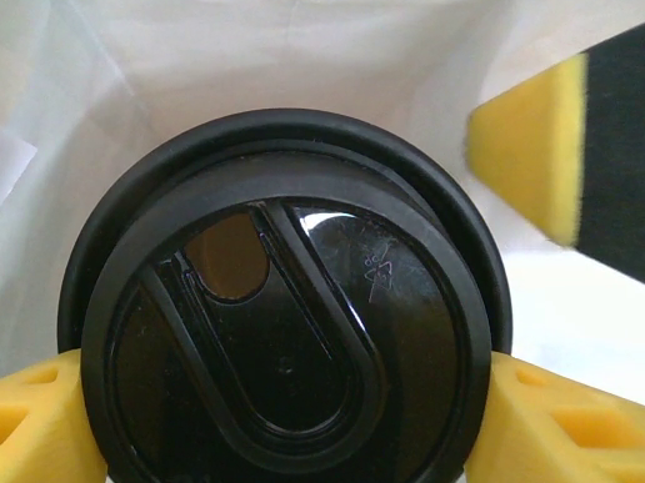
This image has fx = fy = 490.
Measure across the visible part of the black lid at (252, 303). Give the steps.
Actual size ≈ 8.3 cm
Edge pixels: (61, 303), (508, 303)
Size in the image = 508 - 61 = 447 px
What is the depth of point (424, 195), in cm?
9.2
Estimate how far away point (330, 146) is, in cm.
9.1
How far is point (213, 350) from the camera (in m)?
0.08
